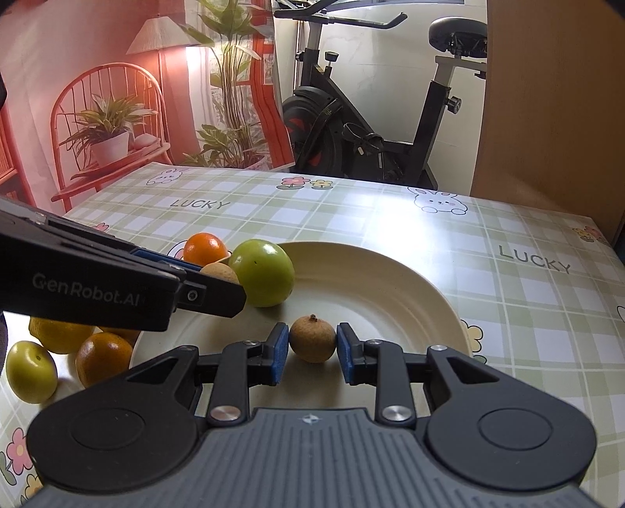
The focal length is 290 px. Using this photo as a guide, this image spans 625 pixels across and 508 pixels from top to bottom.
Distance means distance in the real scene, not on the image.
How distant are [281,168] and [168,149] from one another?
0.488 metres

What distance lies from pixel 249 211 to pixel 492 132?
434mm

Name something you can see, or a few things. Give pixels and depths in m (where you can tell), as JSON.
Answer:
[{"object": "lemon", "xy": [58, 332]}, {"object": "green fruit", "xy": [261, 272], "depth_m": 0.184}, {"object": "yellow-green fruit", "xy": [31, 371]}, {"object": "plate", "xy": [371, 281], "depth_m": 0.205}]

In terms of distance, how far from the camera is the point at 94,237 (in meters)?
0.121

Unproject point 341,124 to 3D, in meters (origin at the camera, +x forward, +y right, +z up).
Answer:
(1.061, 0.122, 0.529)

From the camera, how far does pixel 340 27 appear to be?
41.95 inches

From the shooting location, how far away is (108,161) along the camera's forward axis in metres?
0.737

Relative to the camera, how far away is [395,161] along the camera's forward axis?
0.972 meters

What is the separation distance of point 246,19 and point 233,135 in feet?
1.598

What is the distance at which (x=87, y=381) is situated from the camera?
0.409 feet

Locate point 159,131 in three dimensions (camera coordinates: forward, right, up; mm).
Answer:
(844, -524, 438)

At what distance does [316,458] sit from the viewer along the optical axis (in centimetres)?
4.3

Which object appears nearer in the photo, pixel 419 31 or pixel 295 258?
pixel 295 258

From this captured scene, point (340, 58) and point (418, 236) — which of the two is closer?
point (418, 236)

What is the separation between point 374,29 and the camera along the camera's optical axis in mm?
965

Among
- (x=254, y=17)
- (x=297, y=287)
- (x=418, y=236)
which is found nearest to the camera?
(x=297, y=287)

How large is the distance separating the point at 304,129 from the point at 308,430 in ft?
4.158

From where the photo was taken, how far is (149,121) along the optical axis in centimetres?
79.4
